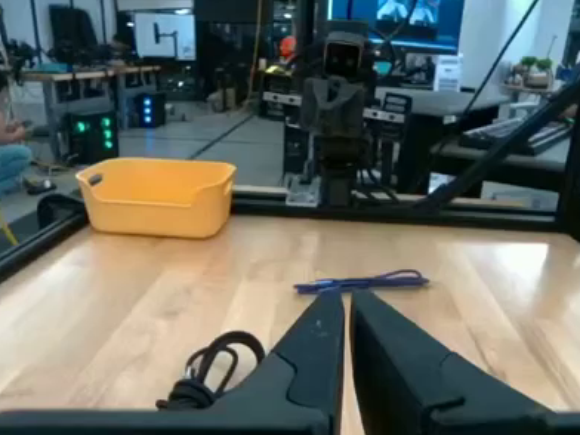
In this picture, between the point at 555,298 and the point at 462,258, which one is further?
the point at 462,258

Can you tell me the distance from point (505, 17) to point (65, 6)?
4397 millimetres

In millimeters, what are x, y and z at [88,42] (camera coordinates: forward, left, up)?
(5256, 2178, 1890)

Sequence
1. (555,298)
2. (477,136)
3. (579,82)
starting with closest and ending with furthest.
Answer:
1. (555,298)
2. (579,82)
3. (477,136)

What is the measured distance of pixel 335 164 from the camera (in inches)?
29.34

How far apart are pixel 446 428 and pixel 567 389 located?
392mm

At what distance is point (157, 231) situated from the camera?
0.652 m

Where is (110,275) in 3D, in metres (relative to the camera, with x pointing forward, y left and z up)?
(0.544, 0.203, -0.066)

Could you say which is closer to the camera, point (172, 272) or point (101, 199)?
point (172, 272)

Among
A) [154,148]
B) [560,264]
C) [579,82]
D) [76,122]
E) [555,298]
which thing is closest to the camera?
[555,298]

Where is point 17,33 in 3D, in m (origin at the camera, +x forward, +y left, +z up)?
(4.744, 2.655, 1.791)

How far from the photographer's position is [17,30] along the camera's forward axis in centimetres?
473.9

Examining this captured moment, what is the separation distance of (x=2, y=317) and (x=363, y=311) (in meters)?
0.468

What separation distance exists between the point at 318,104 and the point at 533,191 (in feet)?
2.070

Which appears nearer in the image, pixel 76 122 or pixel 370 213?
pixel 370 213

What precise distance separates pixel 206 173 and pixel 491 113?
0.885 metres

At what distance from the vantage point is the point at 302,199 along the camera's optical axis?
0.787 metres

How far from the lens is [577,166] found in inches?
27.57

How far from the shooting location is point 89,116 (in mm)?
4758

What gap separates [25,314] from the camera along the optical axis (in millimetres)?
458

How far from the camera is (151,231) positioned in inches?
25.70

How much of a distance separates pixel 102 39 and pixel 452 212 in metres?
5.559

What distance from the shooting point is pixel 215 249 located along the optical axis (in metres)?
0.630
